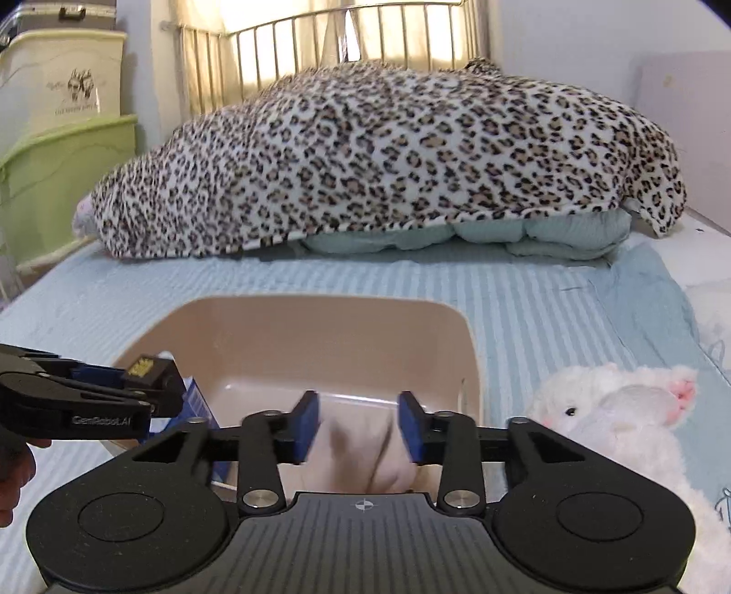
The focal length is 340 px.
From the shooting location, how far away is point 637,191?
491 millimetres

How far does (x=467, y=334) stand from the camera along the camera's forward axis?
0.256 meters

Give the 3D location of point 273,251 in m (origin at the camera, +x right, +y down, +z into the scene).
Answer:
(-0.193, -0.148, 0.697)

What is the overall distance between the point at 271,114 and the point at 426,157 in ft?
1.093

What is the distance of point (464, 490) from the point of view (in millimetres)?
60

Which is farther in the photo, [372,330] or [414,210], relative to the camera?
[414,210]

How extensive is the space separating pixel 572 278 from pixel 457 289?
0.721 ft

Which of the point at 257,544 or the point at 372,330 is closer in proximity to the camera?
the point at 257,544

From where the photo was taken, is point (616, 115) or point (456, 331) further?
point (616, 115)

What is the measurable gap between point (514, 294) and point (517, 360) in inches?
6.22

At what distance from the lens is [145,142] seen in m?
1.184

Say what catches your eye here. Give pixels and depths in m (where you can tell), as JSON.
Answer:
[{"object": "metal headboard", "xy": [316, 38], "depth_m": 1.398}, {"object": "pink ear", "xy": [683, 391]}, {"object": "leopard-print blanket", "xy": [389, 156], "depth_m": 0.529}]

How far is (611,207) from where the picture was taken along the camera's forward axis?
47.0 cm

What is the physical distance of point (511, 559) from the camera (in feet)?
0.135

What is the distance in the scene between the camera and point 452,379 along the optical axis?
28.6 cm

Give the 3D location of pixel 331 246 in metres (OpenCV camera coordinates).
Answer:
(-0.064, -0.145, 0.654)

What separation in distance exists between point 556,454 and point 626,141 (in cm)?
64.9

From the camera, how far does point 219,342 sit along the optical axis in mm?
362
